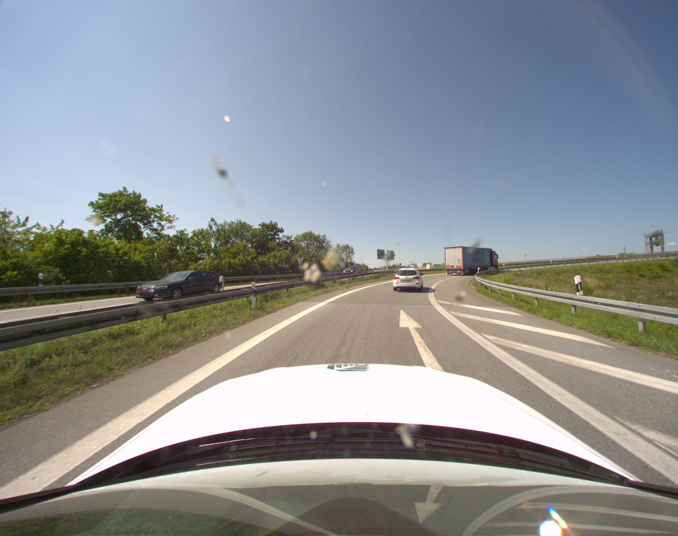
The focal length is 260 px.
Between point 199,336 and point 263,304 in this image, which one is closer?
point 199,336

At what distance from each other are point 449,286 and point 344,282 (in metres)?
8.62

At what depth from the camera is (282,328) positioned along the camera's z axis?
6577mm

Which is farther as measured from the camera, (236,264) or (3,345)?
(236,264)

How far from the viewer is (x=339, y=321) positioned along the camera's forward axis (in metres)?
7.37

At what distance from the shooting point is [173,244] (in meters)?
27.3

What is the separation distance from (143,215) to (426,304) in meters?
26.7

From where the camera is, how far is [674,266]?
45116mm

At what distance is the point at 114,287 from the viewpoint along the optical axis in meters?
14.5

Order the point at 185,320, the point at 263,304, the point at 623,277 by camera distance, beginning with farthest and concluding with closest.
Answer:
the point at 623,277 > the point at 263,304 > the point at 185,320

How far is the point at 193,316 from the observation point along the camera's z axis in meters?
7.64

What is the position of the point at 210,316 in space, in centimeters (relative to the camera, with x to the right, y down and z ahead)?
(-392, 147, 793)

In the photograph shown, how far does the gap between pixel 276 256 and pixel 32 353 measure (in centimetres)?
3427

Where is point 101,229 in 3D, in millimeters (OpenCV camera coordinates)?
(-22206, -3509, 24377)

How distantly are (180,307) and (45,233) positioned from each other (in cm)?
1799

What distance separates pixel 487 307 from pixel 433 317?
3.35 meters

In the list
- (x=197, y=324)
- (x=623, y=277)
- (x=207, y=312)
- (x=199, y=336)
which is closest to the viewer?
(x=199, y=336)

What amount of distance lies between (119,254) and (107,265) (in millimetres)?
2017

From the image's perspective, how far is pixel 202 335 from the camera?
566 cm

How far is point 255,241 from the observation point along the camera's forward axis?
3769 centimetres

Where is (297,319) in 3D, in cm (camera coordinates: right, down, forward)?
(-124, 150, 768)

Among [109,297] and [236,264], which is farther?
[236,264]

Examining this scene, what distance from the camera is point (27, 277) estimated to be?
13.0 m
